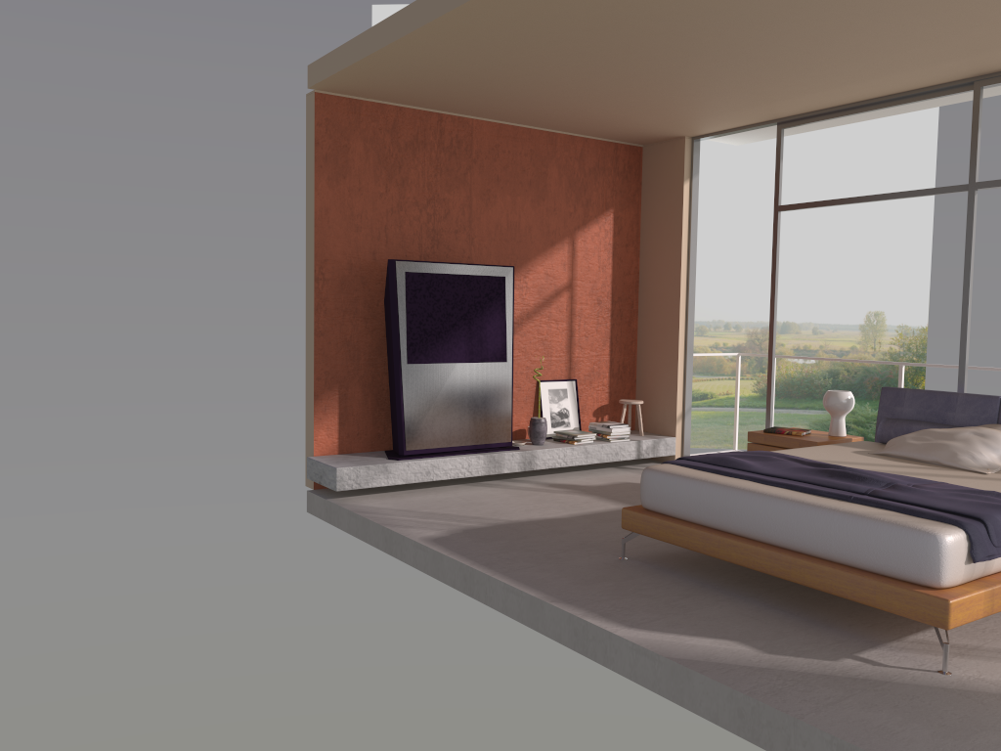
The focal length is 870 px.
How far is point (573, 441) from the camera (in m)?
8.013
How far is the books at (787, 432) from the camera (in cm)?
665.6
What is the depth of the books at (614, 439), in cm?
823.5
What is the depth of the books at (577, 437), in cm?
802.6
